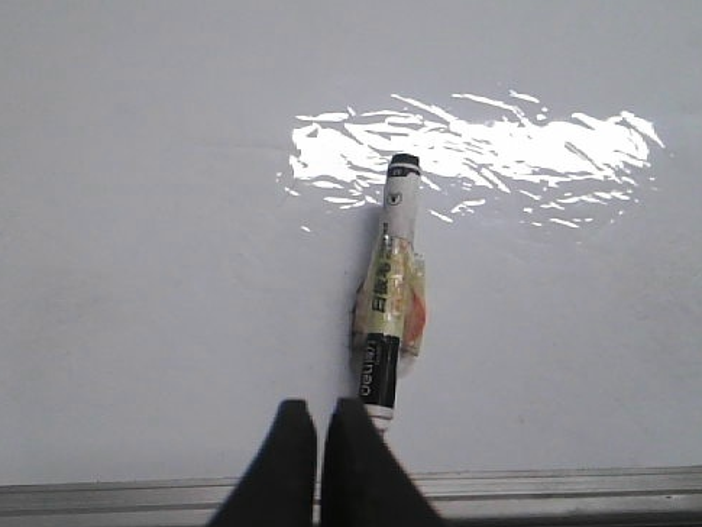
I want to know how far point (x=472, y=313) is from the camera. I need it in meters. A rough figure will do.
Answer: ~0.32 m
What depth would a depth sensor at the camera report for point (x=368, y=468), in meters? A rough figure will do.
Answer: ~0.09 m
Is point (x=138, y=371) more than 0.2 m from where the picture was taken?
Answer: yes
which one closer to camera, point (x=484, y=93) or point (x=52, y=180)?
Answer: point (x=52, y=180)
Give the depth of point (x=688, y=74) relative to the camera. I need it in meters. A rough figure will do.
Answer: ~0.38 m
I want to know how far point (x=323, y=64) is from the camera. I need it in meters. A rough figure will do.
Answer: ~0.35 m
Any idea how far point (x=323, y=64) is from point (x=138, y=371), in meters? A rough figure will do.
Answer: ~0.17 m
